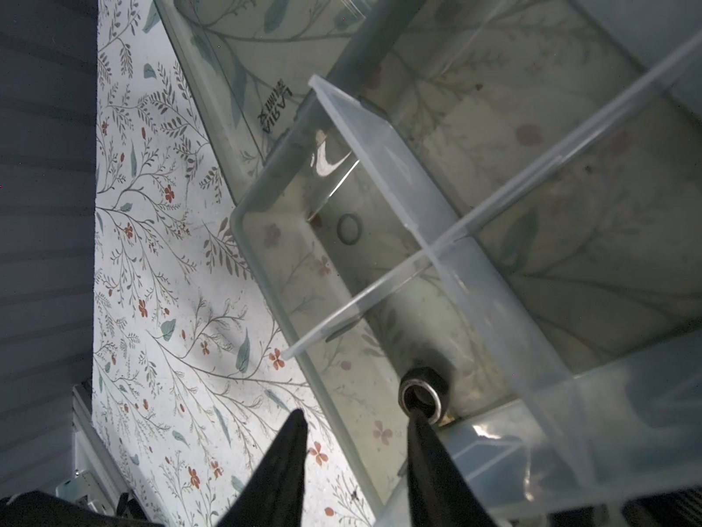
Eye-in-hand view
1. depth from camera for the spot at pixel column 471, row 32
No need to be exact.
The spot at pixel column 471, row 32 appears at a camera distance of 0.12 m.
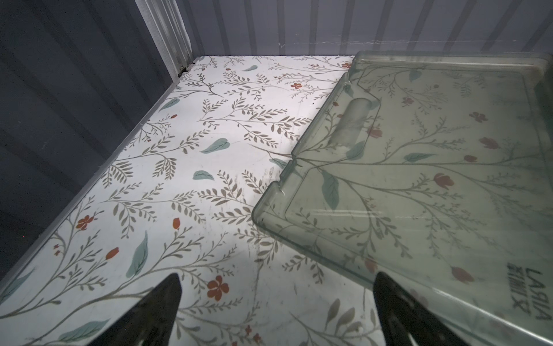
2. depth from camera for the spot at pixel column 443, row 197
No need to be exact.
The spot at pixel column 443, row 197 appears at a camera distance of 0.16 m.
